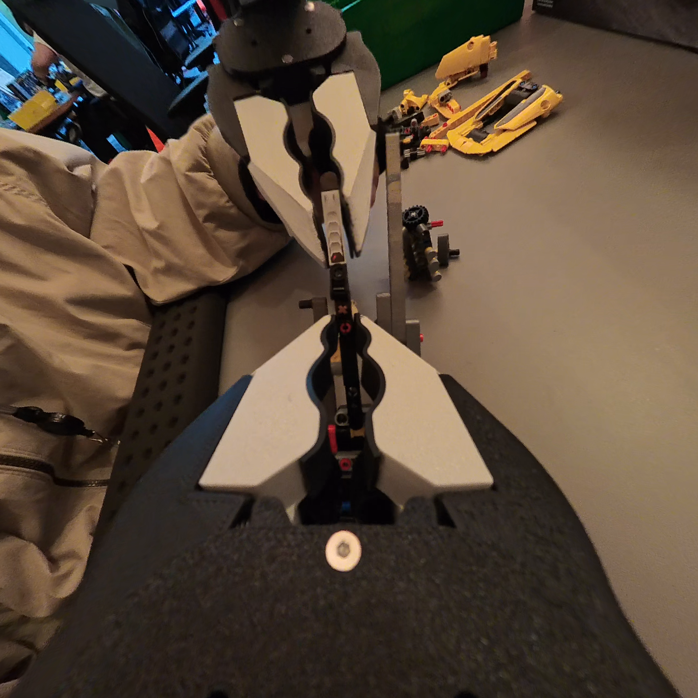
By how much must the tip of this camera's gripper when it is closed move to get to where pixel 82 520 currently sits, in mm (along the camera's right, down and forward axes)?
(-255, 180, 129)

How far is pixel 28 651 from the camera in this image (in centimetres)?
25.1

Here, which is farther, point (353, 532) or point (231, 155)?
point (231, 155)

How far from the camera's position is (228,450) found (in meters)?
0.071

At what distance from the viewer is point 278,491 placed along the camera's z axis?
6.5 centimetres

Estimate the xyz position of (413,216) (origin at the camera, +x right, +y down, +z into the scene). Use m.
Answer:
(0.048, -0.098, 0.216)

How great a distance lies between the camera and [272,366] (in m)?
0.099

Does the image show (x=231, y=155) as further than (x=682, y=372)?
Yes

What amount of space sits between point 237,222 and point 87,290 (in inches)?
6.48

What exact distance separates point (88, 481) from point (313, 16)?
0.441 m

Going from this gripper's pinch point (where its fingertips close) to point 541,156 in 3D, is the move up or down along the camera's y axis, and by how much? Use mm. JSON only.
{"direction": "up", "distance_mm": 165}

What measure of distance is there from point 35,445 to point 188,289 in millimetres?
193

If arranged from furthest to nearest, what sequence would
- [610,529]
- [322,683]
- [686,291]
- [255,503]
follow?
[686,291]
[610,529]
[255,503]
[322,683]

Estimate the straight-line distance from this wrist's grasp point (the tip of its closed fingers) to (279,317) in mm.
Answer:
164

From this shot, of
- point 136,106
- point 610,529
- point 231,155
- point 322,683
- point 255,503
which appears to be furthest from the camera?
point 136,106

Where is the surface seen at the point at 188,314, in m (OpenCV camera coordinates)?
(-0.176, -0.038, 0.321)

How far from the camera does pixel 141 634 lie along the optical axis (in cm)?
4.1

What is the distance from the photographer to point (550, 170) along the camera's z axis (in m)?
0.262

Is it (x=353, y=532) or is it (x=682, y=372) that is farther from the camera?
(x=682, y=372)

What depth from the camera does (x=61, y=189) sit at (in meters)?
0.282

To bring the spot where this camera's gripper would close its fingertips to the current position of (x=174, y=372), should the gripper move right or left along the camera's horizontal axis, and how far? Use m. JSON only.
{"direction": "left", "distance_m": 0.169}

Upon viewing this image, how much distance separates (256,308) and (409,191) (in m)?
0.210

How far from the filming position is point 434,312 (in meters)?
0.237

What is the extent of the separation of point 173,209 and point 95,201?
0.273 ft

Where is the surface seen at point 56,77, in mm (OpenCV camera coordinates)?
(-2200, -2041, 2202)

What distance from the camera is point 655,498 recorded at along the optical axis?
0.142 m

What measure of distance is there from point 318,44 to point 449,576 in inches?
9.07
